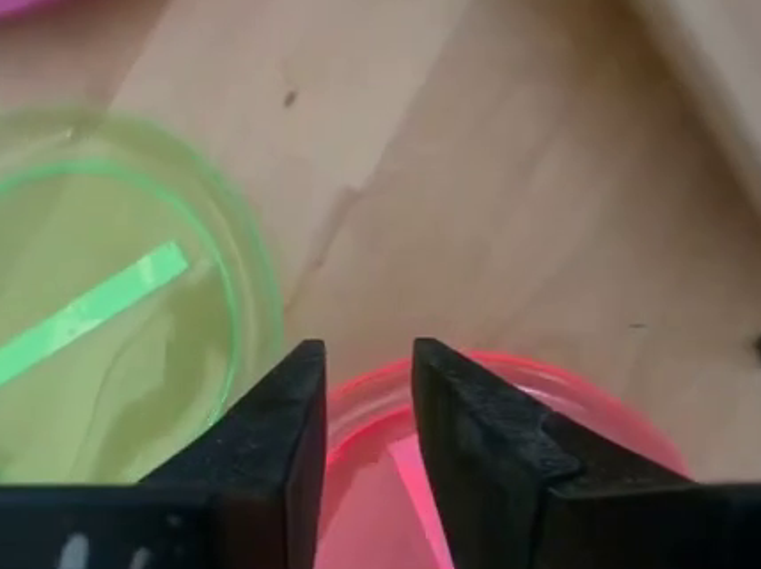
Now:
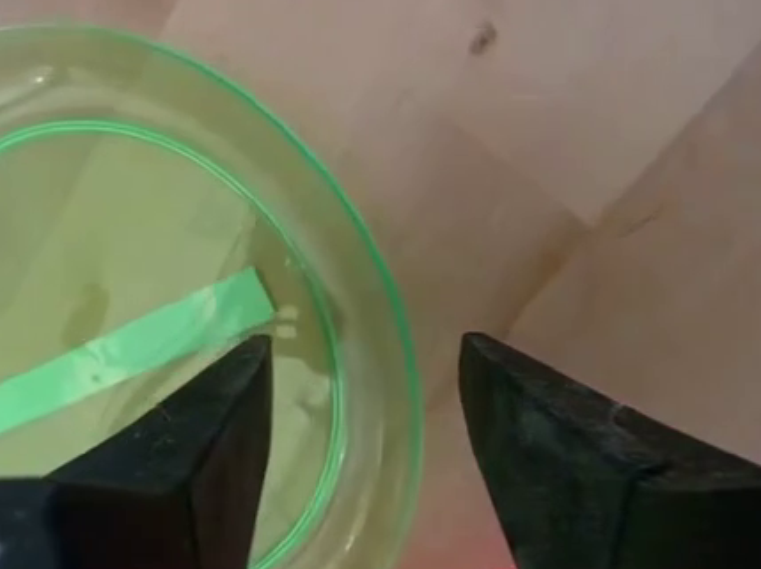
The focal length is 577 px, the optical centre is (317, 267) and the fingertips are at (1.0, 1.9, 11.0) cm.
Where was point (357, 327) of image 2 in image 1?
[238, 265]
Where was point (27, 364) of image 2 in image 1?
[18, 331]
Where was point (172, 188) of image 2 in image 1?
[120, 199]
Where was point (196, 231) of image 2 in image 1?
[137, 223]
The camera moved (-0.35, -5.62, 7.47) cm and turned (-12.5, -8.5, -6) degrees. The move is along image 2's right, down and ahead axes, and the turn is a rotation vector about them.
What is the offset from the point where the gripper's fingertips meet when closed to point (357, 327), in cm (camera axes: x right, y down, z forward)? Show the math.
Same point in image 1: (238, 265)
Lens distortion: small
Without the rotation = (238, 265) rotated by (12.5, 8.5, 6) degrees = (331, 134)
Shift in y = 134 - 327 = -193 px
Pixels from centre = 134 - 267 = -133 px
Depth = (focal length * move down - pixels from centre * move ahead) / shift = (577 * (-5.62) - (-133) * 7.47) / (-193) = (-3242.74 - (-993.51)) / (-193) = -2249.23 / (-193) = 11.7 cm
Right of the camera = (x - centre x) * depth / focal length = (357 - 317) * 11.7 / 577 = 0.8 cm
Down from the camera = (y - centre y) * depth / focal length = (327 - 267) * 11.7 / 577 = 1.2 cm
Offset = (right, down, depth) - fingertips = (0.8, 1.2, 11.7) - (1.0, 1.9, 11.0) = (-0.2, -0.7, 0.7) cm
Between the fingers? maybe
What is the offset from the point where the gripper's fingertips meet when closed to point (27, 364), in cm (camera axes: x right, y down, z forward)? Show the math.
Same point in image 1: (18, 331)
Lens distortion: small
Without the rotation = (18, 331) rotated by (12.5, 8.5, 6) degrees = (120, 179)
Shift in y = 179 - 364 = -185 px
Pixels from centre = 179 - 267 = -88 px
Depth = (focal length * move down - pixels from centre * move ahead) / shift = (577 * (-5.62) - (-88) * 7.47) / (-185) = (-3242.74 - (-657.36)) / (-185) = -2585.38 / (-185) = 14.0 cm
Right of the camera = (x - centre x) * depth / focal length = (27 - 317) * 14.0 / 577 = -7.0 cm
Down from the camera = (y - centre y) * depth / focal length = (364 - 267) * 14.0 / 577 = 2.4 cm
Offset = (right, down, depth) - fingertips = (-7.0, 2.4, 14.0) - (1.0, 1.9, 11.0) = (-8.0, 0.5, 3.0) cm
Between the fingers? no
